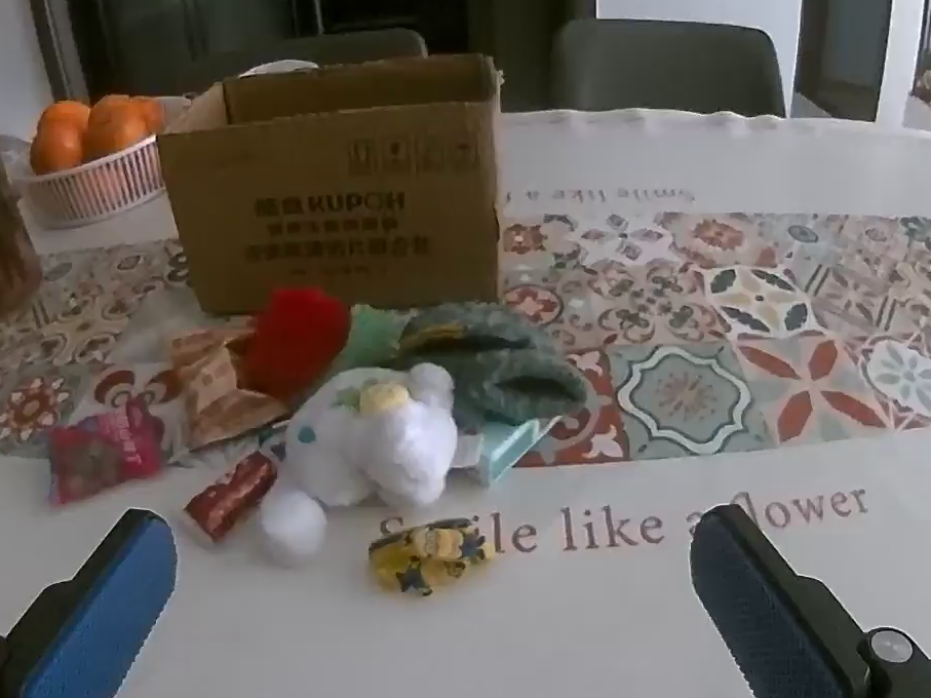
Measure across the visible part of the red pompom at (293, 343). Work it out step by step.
Physical span: about 7.1 cm
Endpoints: (265, 393), (323, 291)
Span in the image = sqrt((323 - 265)^2 + (393 - 291)^2) = 117 px
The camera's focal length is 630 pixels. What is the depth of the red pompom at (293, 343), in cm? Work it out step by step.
Depth = focal length * physical span / span in the image = 630 * 7.1 / 117 = 38.2 cm
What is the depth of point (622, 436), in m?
0.355
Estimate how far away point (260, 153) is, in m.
0.396
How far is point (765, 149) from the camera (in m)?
0.680
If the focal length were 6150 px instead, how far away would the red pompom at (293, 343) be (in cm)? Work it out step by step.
Depth = focal length * physical span / span in the image = 6150 * 7.1 / 117 = 373.2 cm
